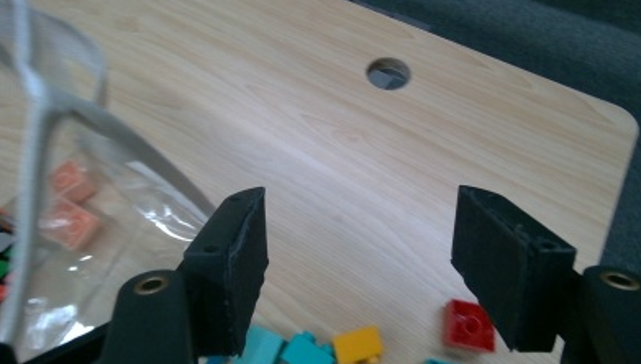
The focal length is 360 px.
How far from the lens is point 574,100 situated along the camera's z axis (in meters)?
0.37

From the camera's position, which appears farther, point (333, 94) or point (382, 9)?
point (382, 9)

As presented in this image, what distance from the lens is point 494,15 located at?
54.57 inches

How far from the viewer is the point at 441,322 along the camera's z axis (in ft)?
0.88

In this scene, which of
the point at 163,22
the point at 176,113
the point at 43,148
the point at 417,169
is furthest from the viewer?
the point at 163,22

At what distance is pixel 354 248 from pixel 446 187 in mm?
103

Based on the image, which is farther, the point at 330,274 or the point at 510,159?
the point at 510,159

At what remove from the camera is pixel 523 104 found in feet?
1.21

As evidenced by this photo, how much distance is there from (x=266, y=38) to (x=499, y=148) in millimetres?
289

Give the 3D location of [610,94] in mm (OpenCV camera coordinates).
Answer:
(987, -299, 1180)

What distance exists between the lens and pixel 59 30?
0.21 meters

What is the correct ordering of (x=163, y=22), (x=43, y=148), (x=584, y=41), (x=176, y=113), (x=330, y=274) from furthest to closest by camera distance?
(x=584, y=41), (x=163, y=22), (x=176, y=113), (x=330, y=274), (x=43, y=148)

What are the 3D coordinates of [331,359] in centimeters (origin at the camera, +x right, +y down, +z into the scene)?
(0.8, 11.7, 23.2)

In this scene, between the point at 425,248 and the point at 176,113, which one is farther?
the point at 176,113

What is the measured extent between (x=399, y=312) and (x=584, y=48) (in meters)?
1.49

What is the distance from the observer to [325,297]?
0.28 m

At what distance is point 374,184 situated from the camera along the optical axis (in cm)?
32.9

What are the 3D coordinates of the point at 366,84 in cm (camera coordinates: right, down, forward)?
(5.0, -10.6, 38.8)

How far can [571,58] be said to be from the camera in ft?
4.15

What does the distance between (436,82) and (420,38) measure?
0.233 ft

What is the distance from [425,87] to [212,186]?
0.799 ft

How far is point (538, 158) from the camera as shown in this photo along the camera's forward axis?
33.6 cm

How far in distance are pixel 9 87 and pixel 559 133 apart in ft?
1.94
